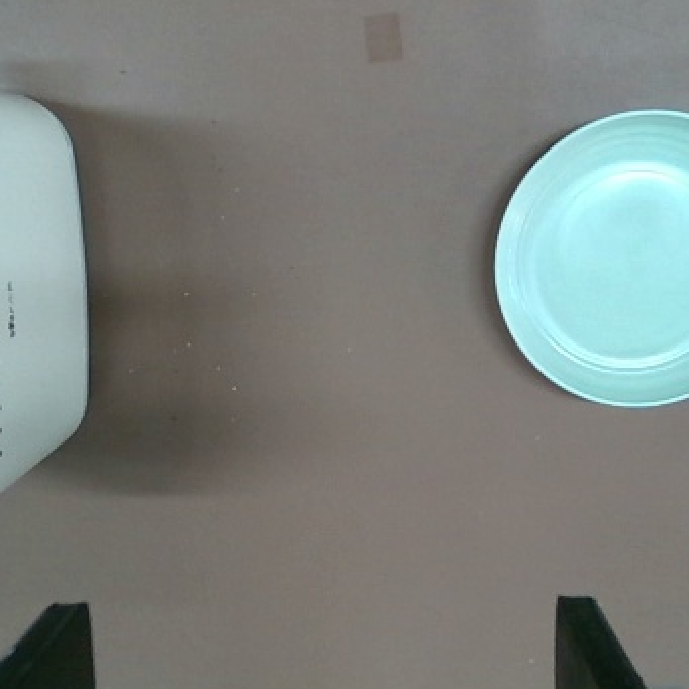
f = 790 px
- Should the jaws be shifted right to match up with the pale green plate at (645,259)?
[A] No [B] Yes
- B
- Report the pale green plate at (645,259)'s offset above or below the gripper's aim line in the gripper frame.
[A] 7.2 cm up [B] 7.2 cm down
- A
- If the end effector travels 69 cm straight along where it's pointed, does it stop short of the pale green plate at (645,259)?
[A] No [B] Yes
- A
